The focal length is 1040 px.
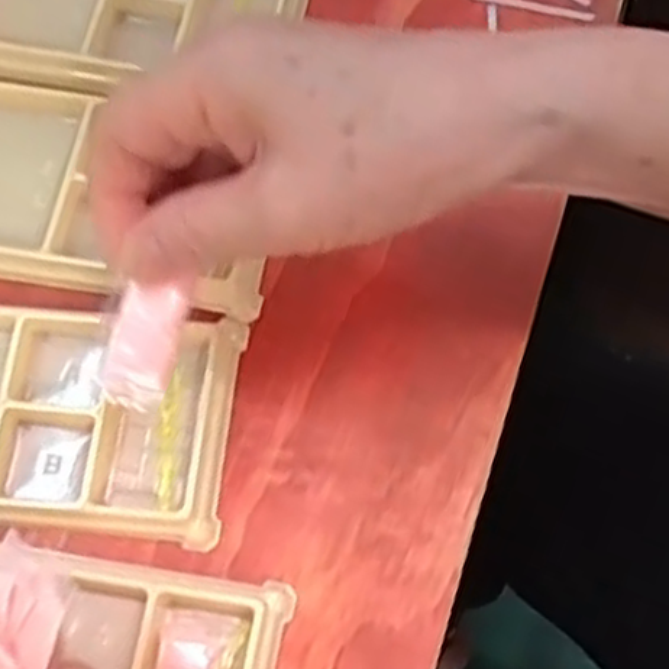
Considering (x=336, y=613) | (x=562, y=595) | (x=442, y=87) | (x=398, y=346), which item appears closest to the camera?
(x=442, y=87)

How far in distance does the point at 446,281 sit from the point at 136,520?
133 mm

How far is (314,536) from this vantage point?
33.9 centimetres

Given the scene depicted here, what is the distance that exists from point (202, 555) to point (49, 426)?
0.070 meters

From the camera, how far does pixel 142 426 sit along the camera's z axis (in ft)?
1.178

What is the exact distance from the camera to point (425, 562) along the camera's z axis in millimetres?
332

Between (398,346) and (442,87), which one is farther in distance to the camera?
(398,346)

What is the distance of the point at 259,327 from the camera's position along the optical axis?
0.370 meters

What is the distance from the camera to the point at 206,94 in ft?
0.922

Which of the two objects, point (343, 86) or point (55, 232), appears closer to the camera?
point (343, 86)

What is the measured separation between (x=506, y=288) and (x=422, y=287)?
0.030m

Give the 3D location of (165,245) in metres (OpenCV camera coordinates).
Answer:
(-0.049, -0.026, 0.308)

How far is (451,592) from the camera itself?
1.076 feet

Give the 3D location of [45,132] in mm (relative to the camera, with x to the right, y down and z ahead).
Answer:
(-114, -79, 426)

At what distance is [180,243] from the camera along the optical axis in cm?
30.6

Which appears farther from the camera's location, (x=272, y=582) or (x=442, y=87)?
(x=272, y=582)

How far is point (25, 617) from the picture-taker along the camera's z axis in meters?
0.261

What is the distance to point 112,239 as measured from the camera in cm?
31.7

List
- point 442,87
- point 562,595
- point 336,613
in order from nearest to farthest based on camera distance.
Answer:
point 442,87, point 336,613, point 562,595

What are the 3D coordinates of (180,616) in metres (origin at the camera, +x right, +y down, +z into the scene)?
(-0.049, 0.090, 0.329)

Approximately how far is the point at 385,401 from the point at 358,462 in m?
0.024

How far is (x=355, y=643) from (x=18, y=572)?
0.114 metres

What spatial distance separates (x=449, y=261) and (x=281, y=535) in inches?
4.38
